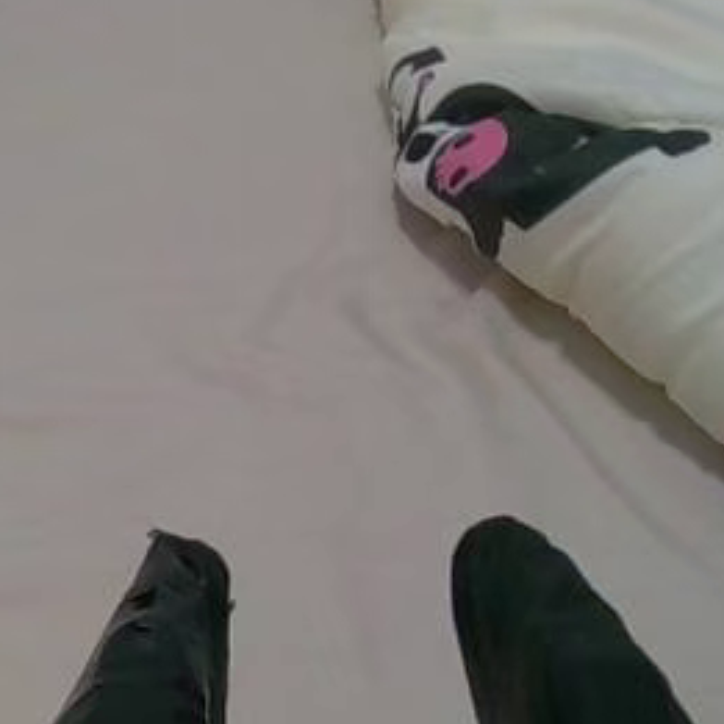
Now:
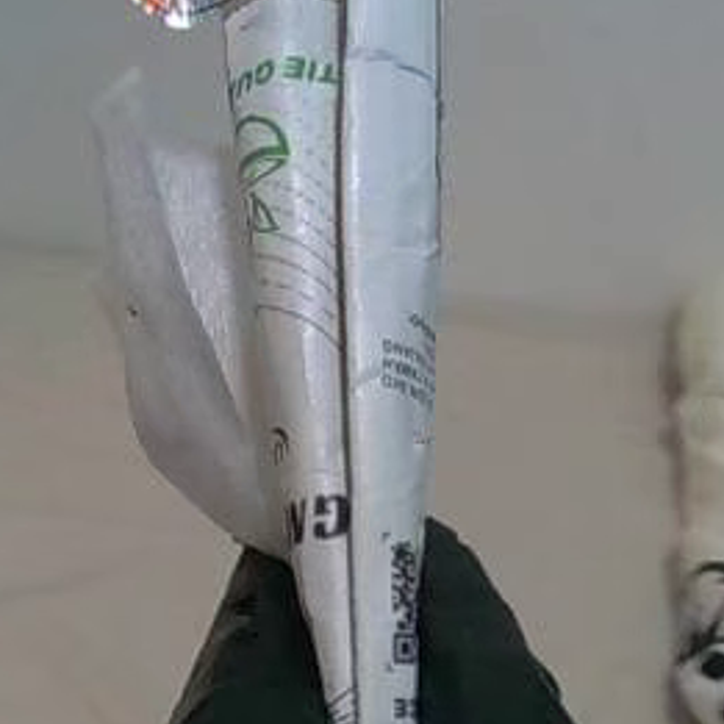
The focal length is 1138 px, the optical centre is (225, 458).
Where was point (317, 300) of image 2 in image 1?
out of view
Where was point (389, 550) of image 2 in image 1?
moved
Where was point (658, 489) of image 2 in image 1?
[364, 30]
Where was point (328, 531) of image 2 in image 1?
out of view
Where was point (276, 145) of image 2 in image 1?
out of view
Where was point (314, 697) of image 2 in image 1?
on the gripper
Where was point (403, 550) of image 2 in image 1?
moved
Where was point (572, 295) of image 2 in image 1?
out of view
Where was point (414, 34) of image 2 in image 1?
out of view
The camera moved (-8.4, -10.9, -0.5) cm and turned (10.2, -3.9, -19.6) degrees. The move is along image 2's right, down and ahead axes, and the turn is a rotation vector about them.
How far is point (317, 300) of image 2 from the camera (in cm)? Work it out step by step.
In image 1: out of view, so can't triangulate
Depth: about 9.2 cm
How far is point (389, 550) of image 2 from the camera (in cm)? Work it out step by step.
In image 1: it moved, so can't triangulate
Depth: about 7.9 cm
